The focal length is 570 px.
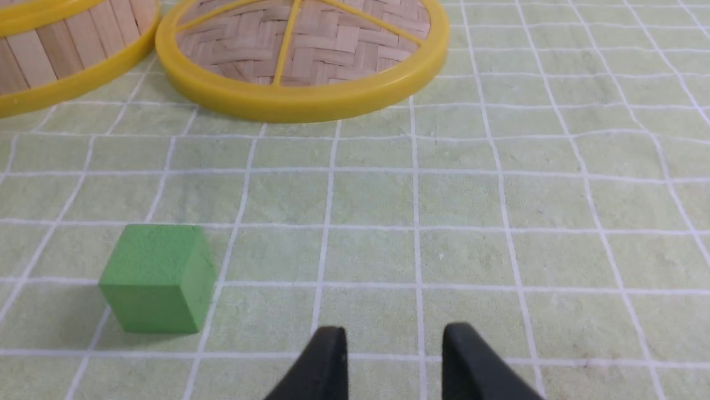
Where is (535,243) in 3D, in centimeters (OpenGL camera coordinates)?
(9.2, -2.2, -28.7)

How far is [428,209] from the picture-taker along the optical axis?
30.9cm

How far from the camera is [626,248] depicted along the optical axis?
283 mm

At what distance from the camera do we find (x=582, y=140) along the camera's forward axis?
352mm

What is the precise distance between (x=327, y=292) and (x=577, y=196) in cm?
15.1

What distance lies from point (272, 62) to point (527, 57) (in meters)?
0.19

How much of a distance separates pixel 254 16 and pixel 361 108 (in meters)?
0.11

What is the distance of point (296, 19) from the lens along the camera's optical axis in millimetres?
411

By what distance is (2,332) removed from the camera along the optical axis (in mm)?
258

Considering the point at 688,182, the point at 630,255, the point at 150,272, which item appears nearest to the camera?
the point at 150,272

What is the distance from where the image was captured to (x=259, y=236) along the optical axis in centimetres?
29.7

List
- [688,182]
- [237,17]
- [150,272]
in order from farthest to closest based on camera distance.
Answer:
1. [237,17]
2. [688,182]
3. [150,272]

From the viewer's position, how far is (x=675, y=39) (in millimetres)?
449

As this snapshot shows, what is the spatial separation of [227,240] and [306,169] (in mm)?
67

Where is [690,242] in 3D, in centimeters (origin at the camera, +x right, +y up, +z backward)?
(17.1, -2.1, -28.6)

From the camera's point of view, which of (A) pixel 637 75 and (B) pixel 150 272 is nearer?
(B) pixel 150 272

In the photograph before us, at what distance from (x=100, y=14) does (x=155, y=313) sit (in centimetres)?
24.3

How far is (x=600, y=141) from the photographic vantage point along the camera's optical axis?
351 millimetres

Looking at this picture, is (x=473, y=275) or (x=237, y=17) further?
(x=237, y=17)

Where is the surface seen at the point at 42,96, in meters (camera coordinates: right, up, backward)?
(-0.207, 0.069, -0.388)

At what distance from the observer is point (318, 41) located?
1.307 ft

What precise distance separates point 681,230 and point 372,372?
0.18 meters

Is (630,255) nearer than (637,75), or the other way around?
(630,255)
